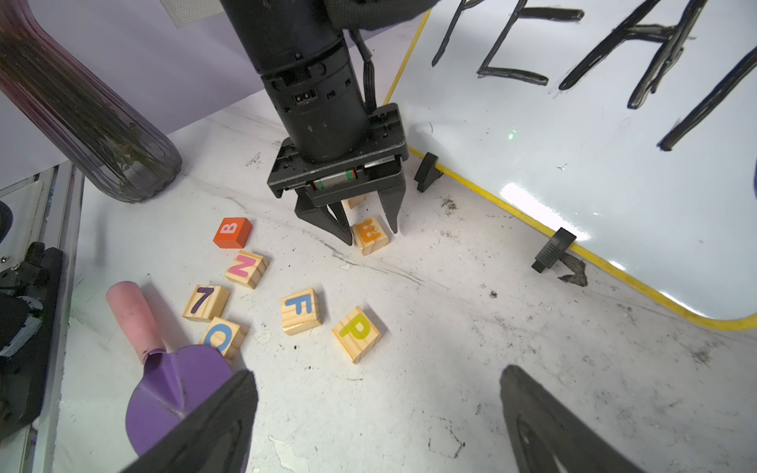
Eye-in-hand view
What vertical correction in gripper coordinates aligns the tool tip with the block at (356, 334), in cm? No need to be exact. 8 centimeters down
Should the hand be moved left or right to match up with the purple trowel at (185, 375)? left
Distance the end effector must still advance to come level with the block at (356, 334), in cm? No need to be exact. 10 centimeters
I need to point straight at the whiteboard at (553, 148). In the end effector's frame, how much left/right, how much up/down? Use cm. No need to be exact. 15 centimeters right / 5 centimeters up
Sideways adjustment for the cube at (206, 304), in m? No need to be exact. 0.16 meters left
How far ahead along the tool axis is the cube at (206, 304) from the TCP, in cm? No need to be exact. 13 centimeters
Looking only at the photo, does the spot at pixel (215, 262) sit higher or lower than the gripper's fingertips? higher
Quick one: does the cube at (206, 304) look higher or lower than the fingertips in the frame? higher
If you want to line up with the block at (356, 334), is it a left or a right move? left
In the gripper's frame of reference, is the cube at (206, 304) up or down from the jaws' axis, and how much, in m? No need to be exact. 0.08 meters down
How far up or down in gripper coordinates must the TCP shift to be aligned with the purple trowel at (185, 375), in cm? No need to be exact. 10 centimeters down
